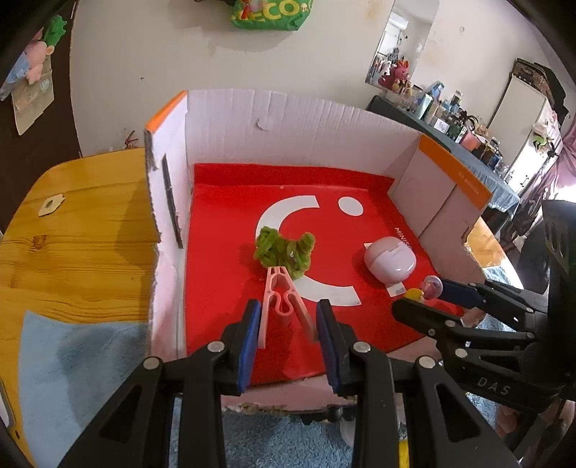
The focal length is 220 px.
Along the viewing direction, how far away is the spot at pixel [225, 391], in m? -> 0.065 meters
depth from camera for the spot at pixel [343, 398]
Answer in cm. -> 9.0 centimeters
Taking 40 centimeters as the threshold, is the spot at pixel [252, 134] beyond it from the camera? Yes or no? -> No
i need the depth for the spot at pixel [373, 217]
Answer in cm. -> 25.0 centimeters
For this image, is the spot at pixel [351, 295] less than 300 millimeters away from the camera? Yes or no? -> Yes
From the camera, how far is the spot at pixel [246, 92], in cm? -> 16.0 centimeters
